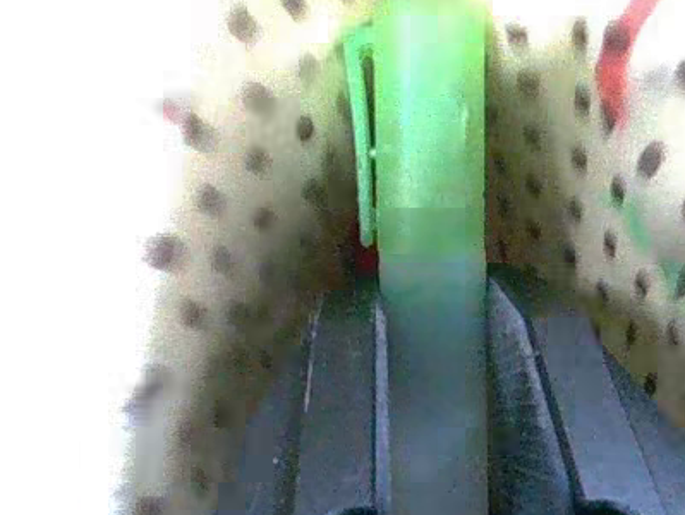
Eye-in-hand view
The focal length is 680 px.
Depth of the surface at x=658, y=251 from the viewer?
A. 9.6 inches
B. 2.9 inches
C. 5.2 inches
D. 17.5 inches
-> B. 2.9 inches
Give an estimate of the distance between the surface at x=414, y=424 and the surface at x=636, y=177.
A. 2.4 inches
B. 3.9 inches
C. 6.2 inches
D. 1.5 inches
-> D. 1.5 inches
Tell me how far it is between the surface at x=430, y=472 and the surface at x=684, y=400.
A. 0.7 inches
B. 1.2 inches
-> B. 1.2 inches
